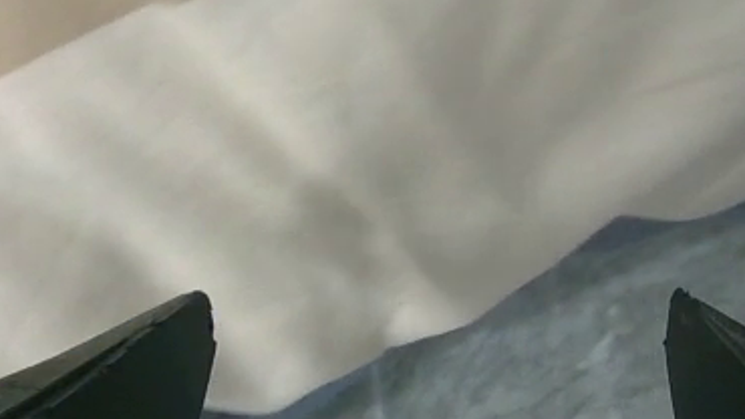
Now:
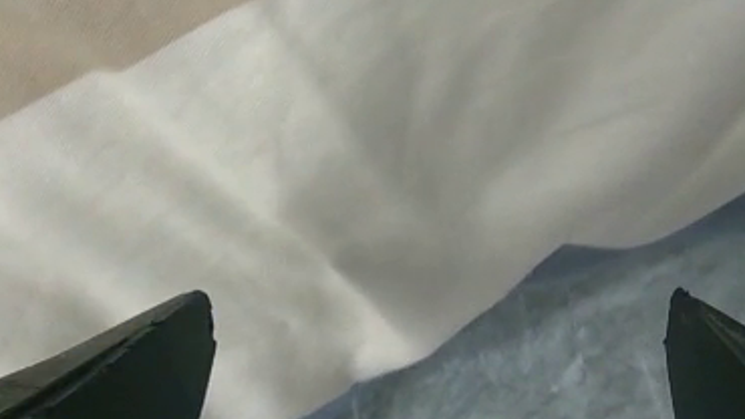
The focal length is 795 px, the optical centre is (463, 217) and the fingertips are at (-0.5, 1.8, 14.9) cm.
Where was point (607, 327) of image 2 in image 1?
[639, 306]
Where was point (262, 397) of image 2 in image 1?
[297, 357]
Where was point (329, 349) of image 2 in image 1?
[368, 311]
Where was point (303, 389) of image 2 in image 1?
[338, 350]
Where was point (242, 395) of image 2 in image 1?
[277, 354]
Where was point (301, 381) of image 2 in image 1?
[337, 342]
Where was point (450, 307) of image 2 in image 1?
[498, 273]
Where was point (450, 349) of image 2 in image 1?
[485, 319]
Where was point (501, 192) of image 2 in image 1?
[570, 152]
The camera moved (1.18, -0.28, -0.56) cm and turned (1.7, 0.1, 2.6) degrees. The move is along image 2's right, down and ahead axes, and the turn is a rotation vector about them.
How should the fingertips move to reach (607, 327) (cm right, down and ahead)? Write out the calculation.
Match in image 1: (639, 306)
Lens distortion: small
With the camera's turn undone = (639, 306) rotated by (-1.7, -0.1, -2.6) degrees = (643, 322)
Disparity in x = 643 - 607 = 36 px
Pixels from centre = 643 - 463 = 180 px
Depth = (focal length * move right - pixels from centre * move ahead) / disparity = (795 * 1.18 - 180 * (-0.56)) / 36 = (938.1 - (-100.8)) / 36 = 1038.9 / 36 = 28.9 cm
Right of the camera = (x - centre x) * depth / focal length = (607 - 463) * 28.9 / 795 = 5.2 cm
Down from the camera = (y - centre y) * depth / focal length = (327 - 217) * 28.9 / 795 = 4.0 cm
Offset = (right, down, depth) - fingertips = (5.2, 4.0, 28.9) - (-0.5, 1.8, 14.9) = (5.7, 2.2, 14.0) cm
Between the fingers? no
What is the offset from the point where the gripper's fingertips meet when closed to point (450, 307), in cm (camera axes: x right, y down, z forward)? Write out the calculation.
Match in image 1: (498, 273)
Lens distortion: small
With the camera's turn undone = (498, 273) rotated by (-1.7, -0.1, -2.6) degrees = (500, 295)
Disparity in x = 500 - 450 = 50 px
Pixels from centre = 500 - 463 = 37 px
Depth = (focal length * move right - pixels from centre * move ahead) / disparity = (795 * 1.18 - 37 * (-0.56)) / 50 = (938.1 - (-20.72)) / 50 = 958.82 / 50 = 19.2 cm
Right of the camera = (x - centre x) * depth / focal length = (450 - 463) * 19.2 / 795 = -0.3 cm
Down from the camera = (y - centre y) * depth / focal length = (307 - 217) * 19.2 / 795 = 2.2 cm
Offset = (right, down, depth) - fingertips = (-0.3, 2.2, 19.2) - (-0.5, 1.8, 14.9) = (0.2, 0.4, 4.3) cm
Between the fingers? no
